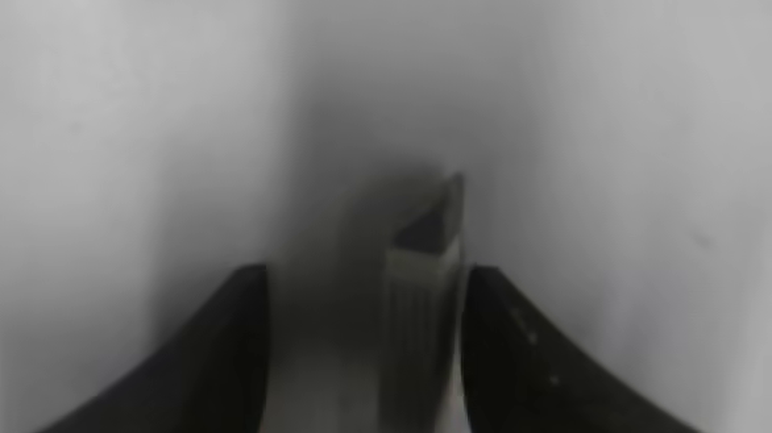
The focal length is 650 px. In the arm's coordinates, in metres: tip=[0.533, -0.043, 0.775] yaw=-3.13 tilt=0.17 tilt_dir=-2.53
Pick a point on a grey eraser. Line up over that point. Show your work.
Grey eraser: at (423, 323)
Where the gripper would land: (362, 311)
Offset right in the picture ≈ 0.007 m
Offset up in the picture ≈ 0.006 m
Picture right, in the arm's axes = (cos(yaw), sin(yaw)) = (cos(-3.13), sin(-3.13)) = (-1.000, -0.012)
Picture up, in the arm's axes = (-sin(yaw), cos(yaw)) = (0.012, -1.000)
Move = offset right * picture right + offset up * picture up = 0.007 * (-1.000, -0.012) + 0.006 * (0.012, -1.000) = (-0.007, -0.006) m
New position = tip + move = (0.533, -0.043) + (-0.007, -0.006) = (0.526, -0.049) m
Length of the move = sqrt((-0.007)^2 + (-0.006)^2) = 0.009 m
Lined up before the move (within 0.02 m)? 0.009 < 0.02, so yes
